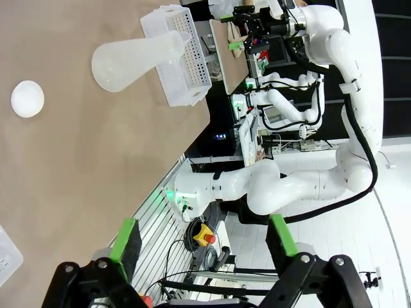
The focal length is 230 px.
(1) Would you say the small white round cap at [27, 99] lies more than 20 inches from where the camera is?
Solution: no
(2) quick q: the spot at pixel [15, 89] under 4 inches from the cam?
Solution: no
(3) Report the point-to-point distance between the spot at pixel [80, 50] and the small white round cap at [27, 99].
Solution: around 6.0 inches
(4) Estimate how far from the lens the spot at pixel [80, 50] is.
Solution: around 13.8 inches
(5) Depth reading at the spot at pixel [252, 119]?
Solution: around 90.3 inches
